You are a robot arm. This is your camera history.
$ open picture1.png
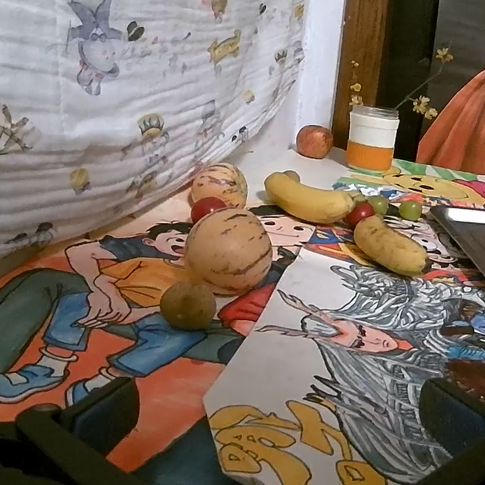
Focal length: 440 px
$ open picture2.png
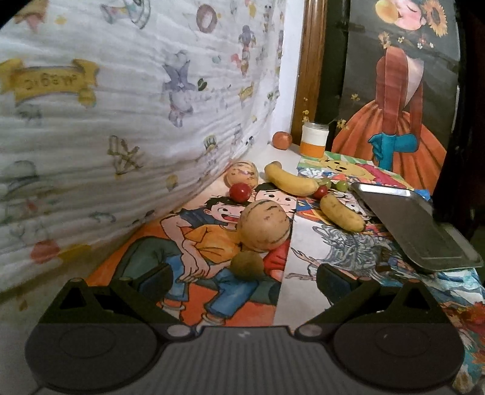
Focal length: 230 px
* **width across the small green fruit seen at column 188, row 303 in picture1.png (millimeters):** 29
